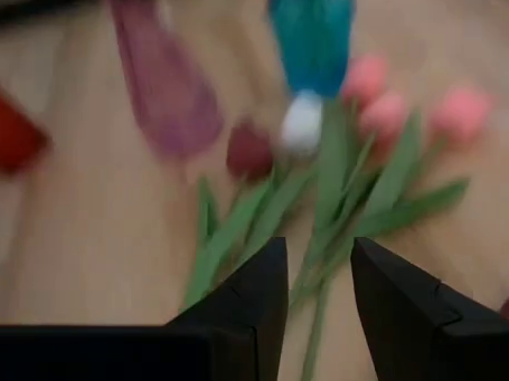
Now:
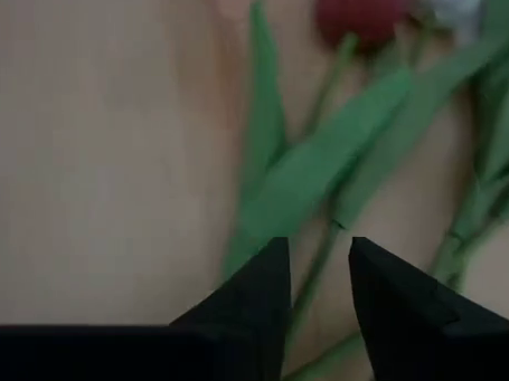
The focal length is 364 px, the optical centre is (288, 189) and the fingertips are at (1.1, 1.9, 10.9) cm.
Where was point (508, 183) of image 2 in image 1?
[336, 230]
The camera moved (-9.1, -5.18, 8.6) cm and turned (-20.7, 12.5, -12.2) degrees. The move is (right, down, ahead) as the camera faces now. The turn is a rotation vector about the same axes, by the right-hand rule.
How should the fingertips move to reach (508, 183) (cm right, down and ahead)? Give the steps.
In image 1: (336, 230)
Lens distortion: small
Corrected for the turn = (336, 230) rotated by (20.7, -12.5, 12.2) degrees = (261, 98)
Parallax in x = 261 − 508 = -247 px
Pixels from centre = 261 − 288 = -27 px
Depth = (focal length × move right − pixels from centre × move ahead) / parallax = (364 × (-9.1) − (-27) × 8.6) / (-247) = (-3312.4 − (-232.2)) / (-247) = -3080.2 / (-247) = 12.5 cm
Right of the camera = (x − centre x) × depth / focal length = (508 − 288) × 12.5 / 364 = 7.6 cm
Down from the camera = (y − centre y) × depth / focal length = (183 − 189) × 12.5 / 364 = -0.2 cm
From the fingertips = (right, down, depth) − fingertips = (7.6, -0.2, 12.5) − (1.1, 1.9, 10.9) = (6.5, -2.1, 1.6) cm
If I closed now, would that point be between the fingertips? no
